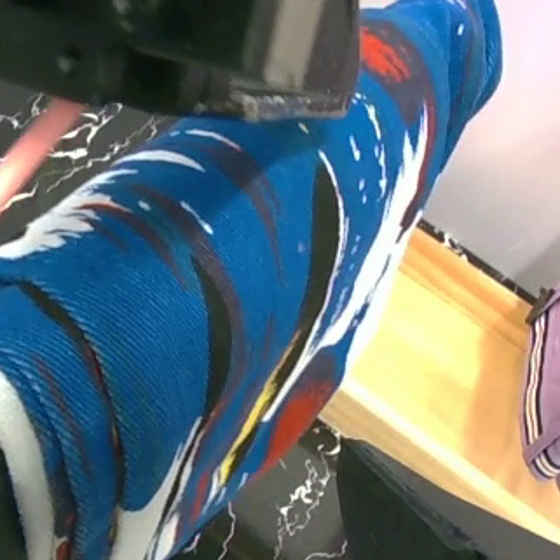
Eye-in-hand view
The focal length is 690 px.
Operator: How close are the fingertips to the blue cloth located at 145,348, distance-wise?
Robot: Around 28 mm.
